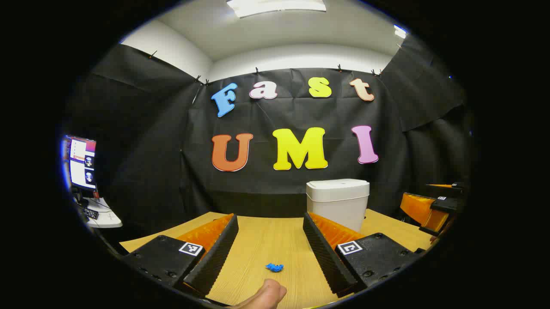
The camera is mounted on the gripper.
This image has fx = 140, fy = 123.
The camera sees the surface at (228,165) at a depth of 84.8 centimeters.
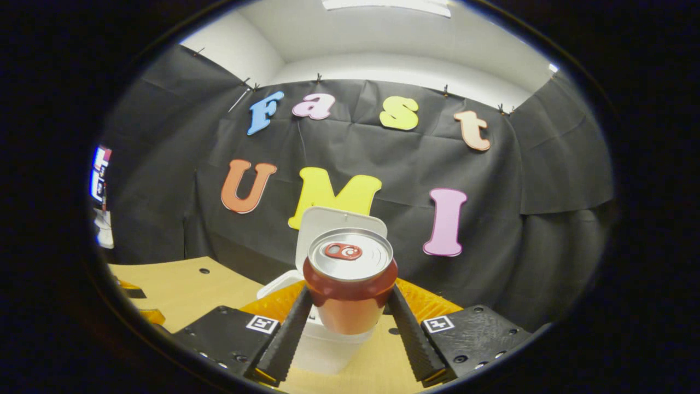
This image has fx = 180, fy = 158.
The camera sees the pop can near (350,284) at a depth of 9.3 centimeters.
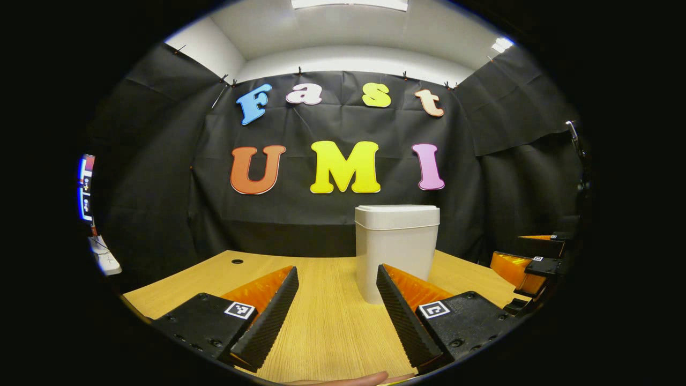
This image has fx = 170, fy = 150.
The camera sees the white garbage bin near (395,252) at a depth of 32.3 centimeters.
